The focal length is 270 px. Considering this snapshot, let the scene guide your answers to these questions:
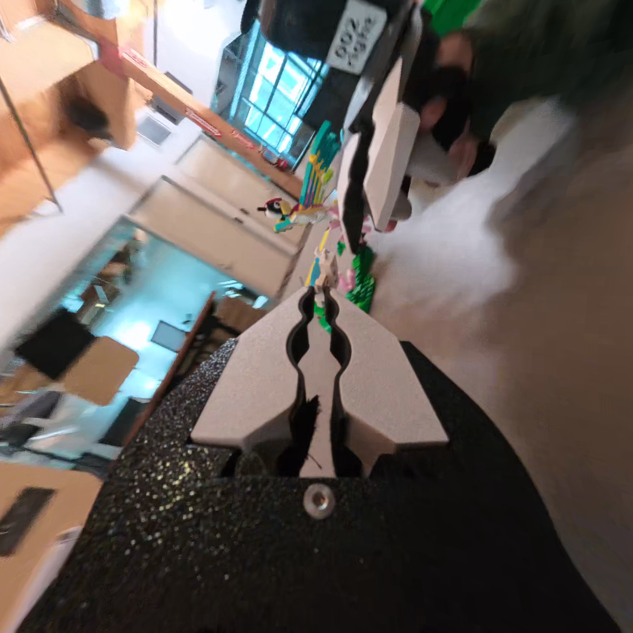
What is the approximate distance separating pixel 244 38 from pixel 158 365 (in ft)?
17.089

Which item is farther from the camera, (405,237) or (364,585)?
(405,237)

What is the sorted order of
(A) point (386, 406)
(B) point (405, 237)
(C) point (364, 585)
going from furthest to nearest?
(B) point (405, 237) > (A) point (386, 406) > (C) point (364, 585)

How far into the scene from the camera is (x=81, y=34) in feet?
8.846

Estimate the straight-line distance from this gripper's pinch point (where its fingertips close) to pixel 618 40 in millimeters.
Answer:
248

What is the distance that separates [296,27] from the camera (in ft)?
0.578

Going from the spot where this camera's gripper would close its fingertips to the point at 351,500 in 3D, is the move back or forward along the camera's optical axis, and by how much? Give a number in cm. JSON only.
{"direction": "back", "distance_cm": 10.2}

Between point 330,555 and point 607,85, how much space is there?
1.023 ft

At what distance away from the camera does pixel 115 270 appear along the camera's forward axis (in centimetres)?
376.0

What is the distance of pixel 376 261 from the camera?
0.355 meters

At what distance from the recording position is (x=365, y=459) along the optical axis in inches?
2.87

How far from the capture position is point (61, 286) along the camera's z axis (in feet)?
10.368

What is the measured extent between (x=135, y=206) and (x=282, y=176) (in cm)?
218.2

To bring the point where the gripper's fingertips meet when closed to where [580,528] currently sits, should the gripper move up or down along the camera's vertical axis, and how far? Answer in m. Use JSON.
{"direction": "down", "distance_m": 0.095}

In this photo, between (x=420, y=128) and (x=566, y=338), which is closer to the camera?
(x=566, y=338)

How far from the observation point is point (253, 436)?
0.064 meters

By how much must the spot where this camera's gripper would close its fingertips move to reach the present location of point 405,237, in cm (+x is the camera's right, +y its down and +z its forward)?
(10.7, -8.1, 16.9)

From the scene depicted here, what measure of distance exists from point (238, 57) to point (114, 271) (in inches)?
156.80

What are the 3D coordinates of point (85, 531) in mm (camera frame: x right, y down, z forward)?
(-42, 40, 49)

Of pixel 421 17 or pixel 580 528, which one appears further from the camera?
pixel 421 17

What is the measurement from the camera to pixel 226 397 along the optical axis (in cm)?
7.4

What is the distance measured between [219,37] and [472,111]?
5441mm

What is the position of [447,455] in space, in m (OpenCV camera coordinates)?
(0.030, 0.032, 0.061)

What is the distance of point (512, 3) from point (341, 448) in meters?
0.332

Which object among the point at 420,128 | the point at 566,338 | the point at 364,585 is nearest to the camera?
the point at 364,585

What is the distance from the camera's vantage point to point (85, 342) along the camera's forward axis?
4.393 feet

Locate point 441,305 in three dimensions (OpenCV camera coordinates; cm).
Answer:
(10.1, -0.9, 21.5)
